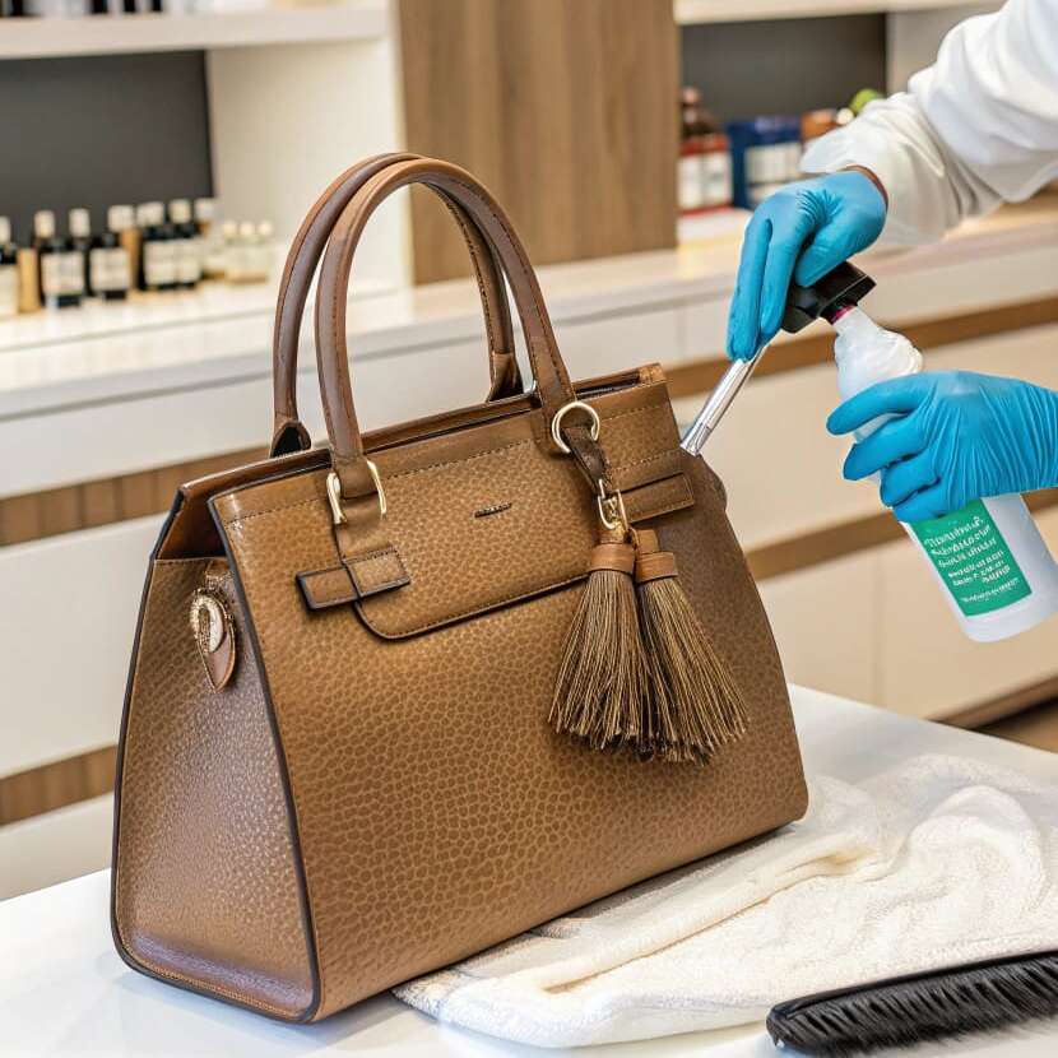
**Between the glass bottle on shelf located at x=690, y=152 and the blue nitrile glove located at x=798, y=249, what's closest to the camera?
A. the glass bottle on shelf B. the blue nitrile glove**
B. the blue nitrile glove

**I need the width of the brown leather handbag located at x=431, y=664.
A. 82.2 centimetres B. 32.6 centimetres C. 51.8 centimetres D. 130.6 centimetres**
B. 32.6 centimetres

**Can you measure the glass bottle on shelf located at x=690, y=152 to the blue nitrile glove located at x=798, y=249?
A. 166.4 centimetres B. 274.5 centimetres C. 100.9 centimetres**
A. 166.4 centimetres

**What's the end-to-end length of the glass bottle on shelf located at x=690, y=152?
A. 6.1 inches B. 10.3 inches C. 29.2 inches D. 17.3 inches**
A. 6.1 inches

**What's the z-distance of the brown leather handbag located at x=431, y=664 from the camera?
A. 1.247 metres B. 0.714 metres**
A. 1.247 metres

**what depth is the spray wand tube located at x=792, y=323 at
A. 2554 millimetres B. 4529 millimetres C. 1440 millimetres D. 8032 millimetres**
C. 1440 millimetres

